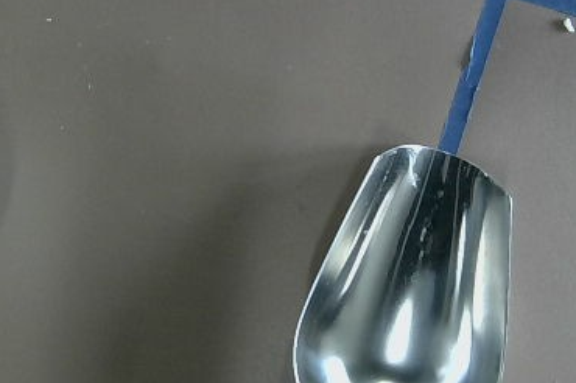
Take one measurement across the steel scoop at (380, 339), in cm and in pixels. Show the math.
Real size ≈ 10.4 cm
Edges: (296, 334), (504, 347)
Apparent size = √((504 − 296)² + (347 − 334)²) = 208 px
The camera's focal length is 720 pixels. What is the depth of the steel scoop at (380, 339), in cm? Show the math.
Distance from the camera = focal length × real size ÷ apparent size = 720 × 10.4 ÷ 208 = 36.0 cm
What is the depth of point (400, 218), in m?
0.36
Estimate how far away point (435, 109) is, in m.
0.36
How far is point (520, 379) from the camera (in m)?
0.37
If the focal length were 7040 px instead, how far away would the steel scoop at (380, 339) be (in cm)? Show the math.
Distance from the camera = focal length × real size ÷ apparent size = 7040 × 10.4 ÷ 208 = 352.0 cm
